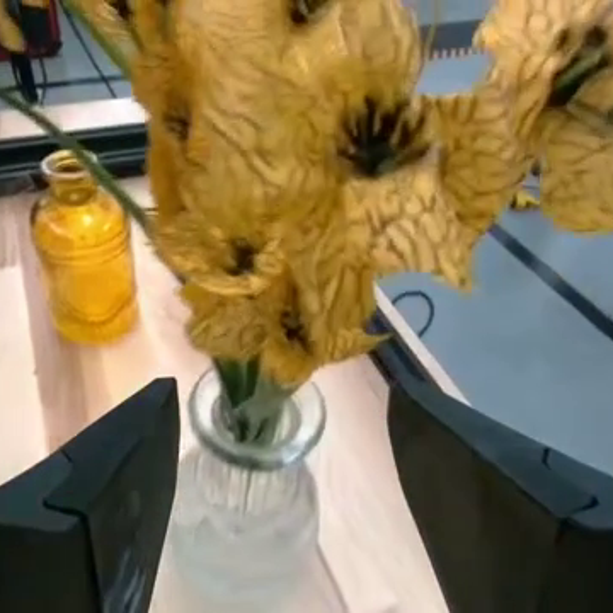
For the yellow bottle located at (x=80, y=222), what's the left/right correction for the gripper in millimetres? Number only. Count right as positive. -106
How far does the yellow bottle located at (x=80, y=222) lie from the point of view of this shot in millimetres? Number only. 336
